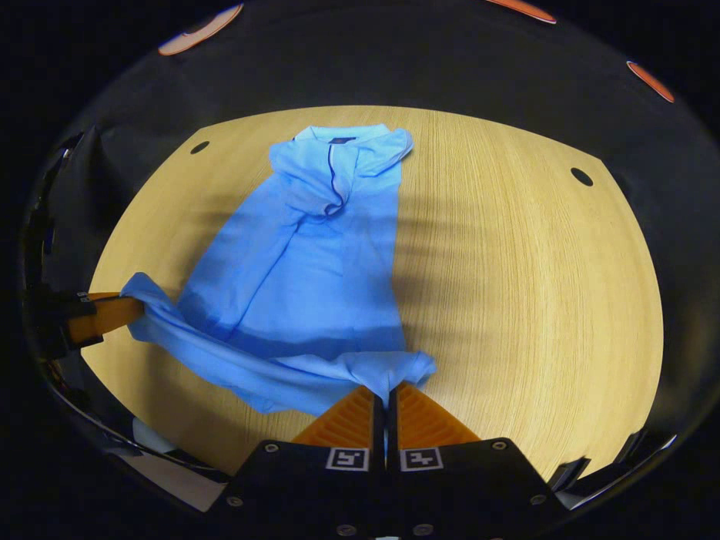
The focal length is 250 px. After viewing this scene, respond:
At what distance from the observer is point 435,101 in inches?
15.07

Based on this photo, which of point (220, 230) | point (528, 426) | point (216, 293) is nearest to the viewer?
point (528, 426)

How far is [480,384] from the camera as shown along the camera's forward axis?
0.585 feet

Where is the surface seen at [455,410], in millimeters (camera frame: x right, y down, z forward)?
(81, 140, 171)

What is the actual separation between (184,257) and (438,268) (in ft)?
1.078

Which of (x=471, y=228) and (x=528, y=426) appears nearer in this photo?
(x=528, y=426)

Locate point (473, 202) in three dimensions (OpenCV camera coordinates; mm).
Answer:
(141, -97, 274)

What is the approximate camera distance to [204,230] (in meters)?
0.297

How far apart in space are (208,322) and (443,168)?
1.208ft

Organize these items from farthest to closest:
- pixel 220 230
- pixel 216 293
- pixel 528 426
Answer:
pixel 220 230
pixel 216 293
pixel 528 426

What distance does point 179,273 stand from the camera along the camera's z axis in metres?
0.268

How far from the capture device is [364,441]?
77mm

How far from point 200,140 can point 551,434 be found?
0.930m

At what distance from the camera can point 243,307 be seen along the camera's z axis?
225mm

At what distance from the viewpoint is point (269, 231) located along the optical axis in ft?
0.880

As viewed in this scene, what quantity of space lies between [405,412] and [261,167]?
41.2 centimetres

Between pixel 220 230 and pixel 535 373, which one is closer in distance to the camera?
pixel 535 373

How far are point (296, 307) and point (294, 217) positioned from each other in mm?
111

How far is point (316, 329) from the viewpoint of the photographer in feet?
0.706

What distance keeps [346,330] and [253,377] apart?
0.314 ft

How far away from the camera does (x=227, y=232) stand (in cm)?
28.3

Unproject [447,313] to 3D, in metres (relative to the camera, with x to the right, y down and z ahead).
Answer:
(0.080, 0.046, 0.214)

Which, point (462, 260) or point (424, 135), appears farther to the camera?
point (424, 135)
